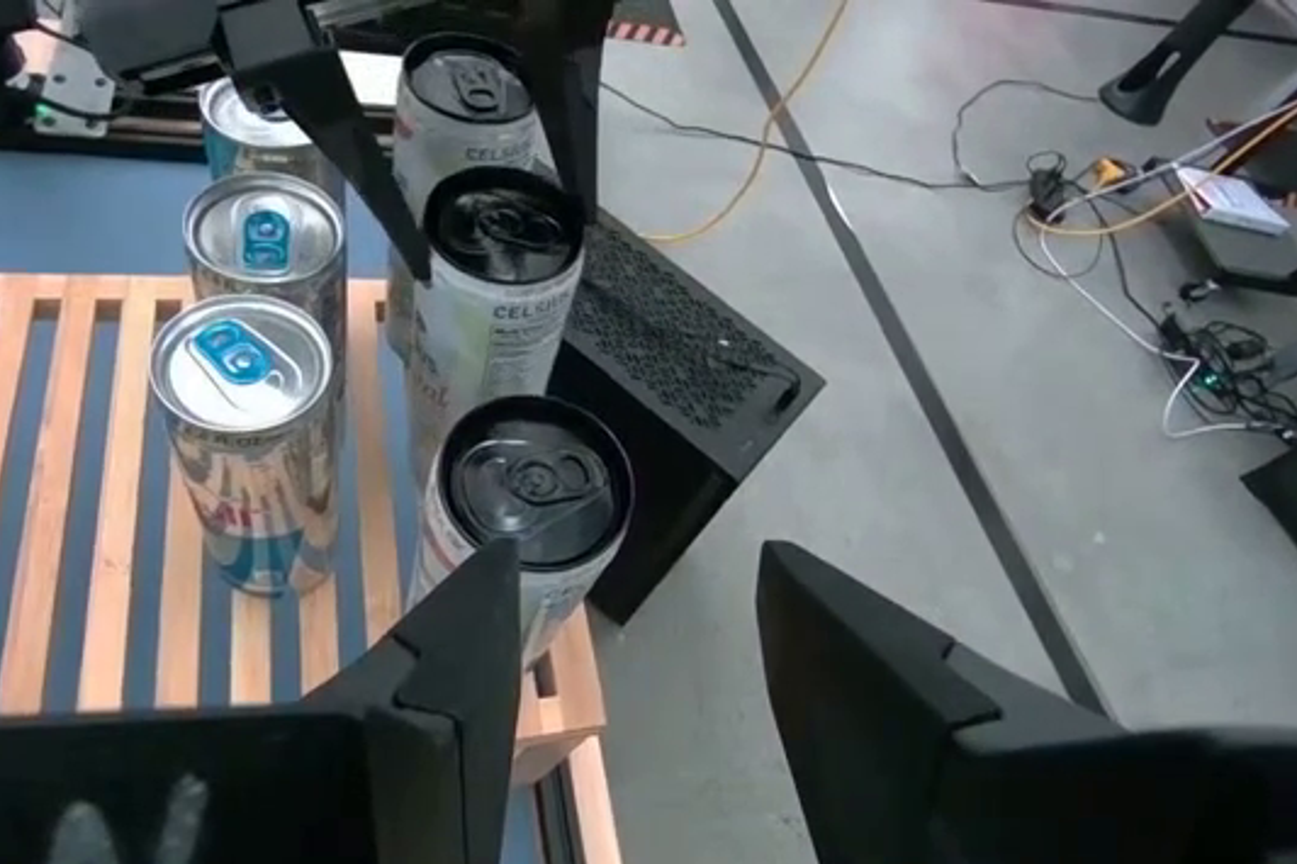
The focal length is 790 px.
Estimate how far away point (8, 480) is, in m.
0.341
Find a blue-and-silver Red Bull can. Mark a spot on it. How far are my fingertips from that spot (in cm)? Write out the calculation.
Where the fingertips would meet: at (656, 575), depth ≈ 10.9 cm
Blue-and-silver Red Bull can: at (239, 354), depth ≈ 23.7 cm
Ahead = object depth − fingertip depth = 23.7 − 10.9 = 12.8 cm
Right of the fingertips ≈ -11.4 cm
Down from the fingertips ≈ -4.5 cm
Straight-line distance = √(ahead² + right² + down²) = √(12.8² + (-11.4)² + (-4.5)²) = 17.7 cm
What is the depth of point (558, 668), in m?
0.345
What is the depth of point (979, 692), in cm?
6.4
